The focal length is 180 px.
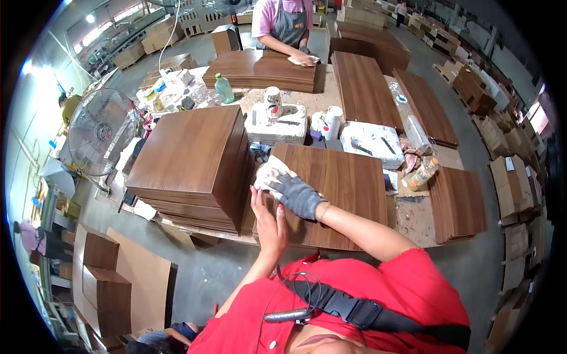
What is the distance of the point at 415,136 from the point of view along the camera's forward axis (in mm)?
769

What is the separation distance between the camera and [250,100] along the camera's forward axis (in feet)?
3.306

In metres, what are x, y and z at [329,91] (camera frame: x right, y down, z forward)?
(0.286, -0.554, 1.017)

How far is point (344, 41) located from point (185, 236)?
2.761 metres

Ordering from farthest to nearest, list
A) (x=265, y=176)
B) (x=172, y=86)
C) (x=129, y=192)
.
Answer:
(x=172, y=86) > (x=129, y=192) > (x=265, y=176)

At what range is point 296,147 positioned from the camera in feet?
1.977

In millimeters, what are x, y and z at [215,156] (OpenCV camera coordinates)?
(-169, -57, 428)

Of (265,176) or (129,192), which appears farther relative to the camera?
(129,192)

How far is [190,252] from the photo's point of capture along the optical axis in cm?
145.2

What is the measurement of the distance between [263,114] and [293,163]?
36.3cm

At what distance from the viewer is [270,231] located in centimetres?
39.3

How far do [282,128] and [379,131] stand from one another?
1.487ft

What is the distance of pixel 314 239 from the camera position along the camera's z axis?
0.442 meters

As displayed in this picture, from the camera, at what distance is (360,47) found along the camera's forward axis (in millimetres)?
1605

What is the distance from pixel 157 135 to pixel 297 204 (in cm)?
51.0

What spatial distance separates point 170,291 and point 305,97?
6.467 feet

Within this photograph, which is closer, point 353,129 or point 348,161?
point 348,161

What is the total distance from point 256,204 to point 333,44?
2187 millimetres

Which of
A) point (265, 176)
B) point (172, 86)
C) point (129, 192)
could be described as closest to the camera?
point (265, 176)

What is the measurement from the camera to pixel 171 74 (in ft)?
3.534

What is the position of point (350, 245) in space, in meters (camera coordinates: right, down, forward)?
(0.171, 0.170, 0.423)

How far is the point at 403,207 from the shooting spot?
2.208 ft
